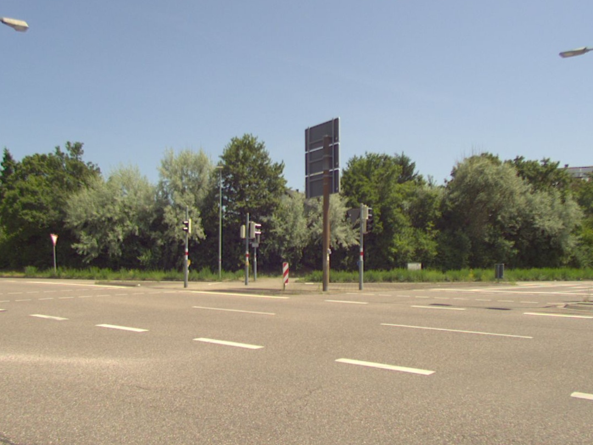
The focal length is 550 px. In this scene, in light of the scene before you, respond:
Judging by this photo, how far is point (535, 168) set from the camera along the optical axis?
4779 centimetres

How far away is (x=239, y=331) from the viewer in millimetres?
10099

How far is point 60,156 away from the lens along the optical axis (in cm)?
4402

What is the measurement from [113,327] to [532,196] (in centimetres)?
3995

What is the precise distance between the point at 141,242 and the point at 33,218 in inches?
344

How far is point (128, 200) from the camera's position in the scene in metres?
38.8

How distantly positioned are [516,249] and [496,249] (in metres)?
1.95

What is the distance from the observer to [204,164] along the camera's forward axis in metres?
38.7

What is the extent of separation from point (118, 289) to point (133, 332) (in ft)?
41.6

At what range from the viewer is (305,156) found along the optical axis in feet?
77.6

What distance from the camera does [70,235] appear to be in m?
41.1

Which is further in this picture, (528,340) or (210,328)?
(210,328)

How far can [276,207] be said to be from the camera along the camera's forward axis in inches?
1527

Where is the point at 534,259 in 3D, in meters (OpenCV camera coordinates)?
(19.06, 2.90, 45.86)

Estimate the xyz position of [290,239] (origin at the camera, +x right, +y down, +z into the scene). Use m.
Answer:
(-0.49, 1.10, 37.44)

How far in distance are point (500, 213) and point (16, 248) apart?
39.4 m

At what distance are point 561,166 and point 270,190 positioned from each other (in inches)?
981

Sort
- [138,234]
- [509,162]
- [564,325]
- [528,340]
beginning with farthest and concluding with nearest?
[509,162] → [138,234] → [564,325] → [528,340]

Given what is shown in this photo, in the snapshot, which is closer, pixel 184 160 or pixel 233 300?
pixel 233 300

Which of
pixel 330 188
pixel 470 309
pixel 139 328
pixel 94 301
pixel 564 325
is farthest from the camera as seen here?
pixel 330 188

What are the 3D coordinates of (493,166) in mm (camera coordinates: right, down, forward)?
(14613, -3995, 42547)

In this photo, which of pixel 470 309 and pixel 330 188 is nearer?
pixel 470 309

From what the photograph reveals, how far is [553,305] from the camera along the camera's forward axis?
1521 cm
